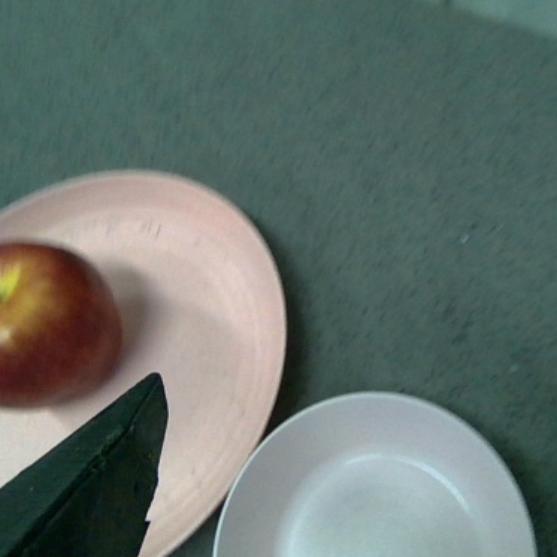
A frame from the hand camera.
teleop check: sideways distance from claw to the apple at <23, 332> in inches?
The lateral move that lines the hand up with the apple at <23, 332> is 6.2 inches to the left.
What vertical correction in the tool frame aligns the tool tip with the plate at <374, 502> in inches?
To line the gripper up with the plate at <374, 502> in its own frame, it must move 6.5 inches down.
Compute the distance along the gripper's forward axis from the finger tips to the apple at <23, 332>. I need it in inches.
Only counting the approach direction, the apple at <23, 332> is forward of the fingertip plane by 5.6 inches.
